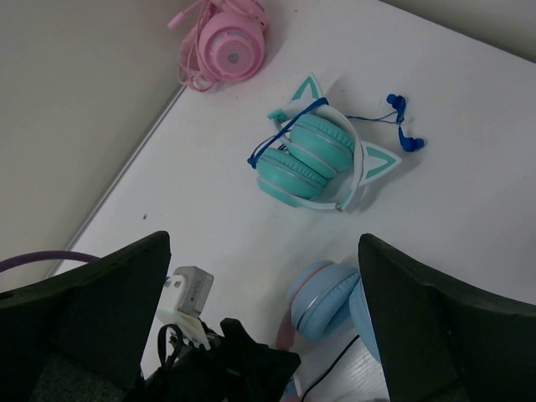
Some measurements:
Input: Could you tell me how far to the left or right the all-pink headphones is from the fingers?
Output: Something like 7.8 centimetres to the left.
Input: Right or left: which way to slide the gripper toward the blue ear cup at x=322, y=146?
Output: Going by the photo, right.
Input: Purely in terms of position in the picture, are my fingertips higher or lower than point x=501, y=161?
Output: In the picture, the fingertips appear lower than point x=501, y=161.
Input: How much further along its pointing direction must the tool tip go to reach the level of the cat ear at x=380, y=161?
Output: Around 17.8 centimetres forward.
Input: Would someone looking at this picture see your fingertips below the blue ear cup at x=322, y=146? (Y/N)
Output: Y.
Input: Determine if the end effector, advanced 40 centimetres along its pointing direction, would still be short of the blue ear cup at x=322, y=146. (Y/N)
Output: N.
